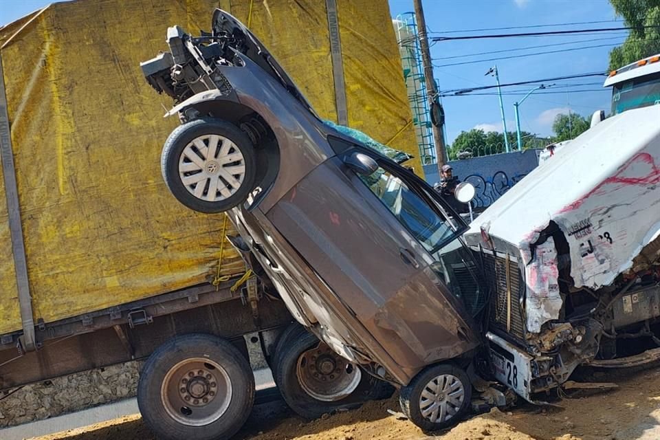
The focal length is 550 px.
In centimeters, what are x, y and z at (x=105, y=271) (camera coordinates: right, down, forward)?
(-194, 45, 473)

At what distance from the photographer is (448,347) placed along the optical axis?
4141 millimetres

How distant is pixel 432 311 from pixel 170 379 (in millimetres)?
2390

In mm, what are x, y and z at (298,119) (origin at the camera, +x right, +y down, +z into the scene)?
(-211, -680, 3699)

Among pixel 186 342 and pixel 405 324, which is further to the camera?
pixel 186 342

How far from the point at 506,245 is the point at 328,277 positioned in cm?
139

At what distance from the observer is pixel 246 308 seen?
5234mm

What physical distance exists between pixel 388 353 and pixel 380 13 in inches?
133

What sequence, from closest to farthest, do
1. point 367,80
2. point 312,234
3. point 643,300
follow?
point 312,234 < point 643,300 < point 367,80

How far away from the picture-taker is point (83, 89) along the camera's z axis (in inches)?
187

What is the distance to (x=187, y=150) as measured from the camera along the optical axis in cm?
335

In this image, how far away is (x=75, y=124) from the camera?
15.5 feet

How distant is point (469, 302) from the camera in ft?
14.5

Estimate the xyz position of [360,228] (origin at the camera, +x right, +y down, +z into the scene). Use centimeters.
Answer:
(21, 6, 382)

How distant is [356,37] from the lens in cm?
536

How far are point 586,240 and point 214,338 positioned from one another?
315 cm

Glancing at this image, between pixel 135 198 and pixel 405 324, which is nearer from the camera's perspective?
pixel 405 324

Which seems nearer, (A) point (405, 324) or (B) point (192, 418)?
(A) point (405, 324)

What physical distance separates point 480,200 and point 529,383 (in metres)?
12.1

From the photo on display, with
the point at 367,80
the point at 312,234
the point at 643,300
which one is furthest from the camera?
the point at 367,80

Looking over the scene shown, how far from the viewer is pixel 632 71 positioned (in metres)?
6.93

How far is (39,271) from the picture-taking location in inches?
182

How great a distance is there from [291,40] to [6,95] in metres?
2.53
